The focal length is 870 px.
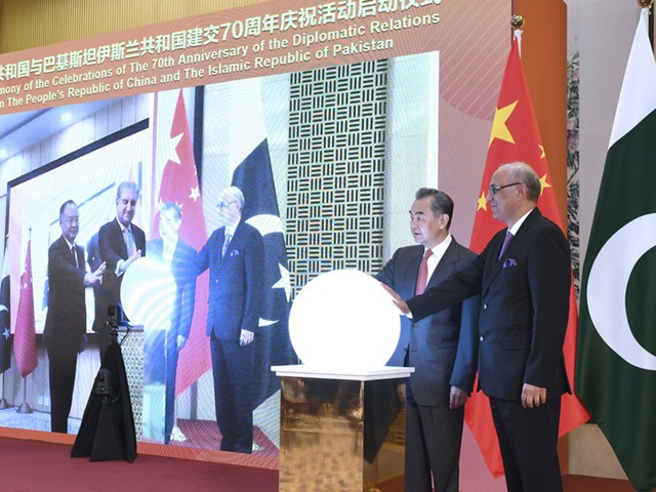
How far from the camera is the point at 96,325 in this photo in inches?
250

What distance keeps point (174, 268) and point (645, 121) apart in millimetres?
3336

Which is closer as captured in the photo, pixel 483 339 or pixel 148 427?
pixel 483 339

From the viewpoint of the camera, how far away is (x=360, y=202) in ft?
17.5

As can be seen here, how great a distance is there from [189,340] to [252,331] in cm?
51

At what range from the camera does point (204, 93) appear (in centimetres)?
604

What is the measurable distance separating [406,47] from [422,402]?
2500mm

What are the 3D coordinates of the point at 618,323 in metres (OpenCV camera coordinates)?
(1.23, 0.33, 3.70)

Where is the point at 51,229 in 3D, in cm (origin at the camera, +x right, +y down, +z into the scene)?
(-210, -13, 662)

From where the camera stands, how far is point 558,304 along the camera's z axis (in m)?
3.12

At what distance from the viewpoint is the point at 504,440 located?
3.19 meters

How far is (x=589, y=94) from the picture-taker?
18.3 feet

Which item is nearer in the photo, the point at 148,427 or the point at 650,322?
the point at 650,322

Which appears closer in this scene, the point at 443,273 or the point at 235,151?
the point at 443,273

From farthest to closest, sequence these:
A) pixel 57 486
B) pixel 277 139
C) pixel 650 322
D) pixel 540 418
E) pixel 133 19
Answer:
pixel 133 19
pixel 277 139
pixel 57 486
pixel 650 322
pixel 540 418

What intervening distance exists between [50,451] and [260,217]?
2.22 m

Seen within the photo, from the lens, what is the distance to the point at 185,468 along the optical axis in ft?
17.9

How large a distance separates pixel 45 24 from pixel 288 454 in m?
7.43

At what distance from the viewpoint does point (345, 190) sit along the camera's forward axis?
212 inches

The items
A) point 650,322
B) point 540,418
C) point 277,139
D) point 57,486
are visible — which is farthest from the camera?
point 277,139

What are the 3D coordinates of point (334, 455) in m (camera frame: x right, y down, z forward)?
(0.02, 0.68, 2.81)

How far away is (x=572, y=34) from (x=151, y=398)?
3.71m

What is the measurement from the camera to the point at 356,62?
5477 millimetres
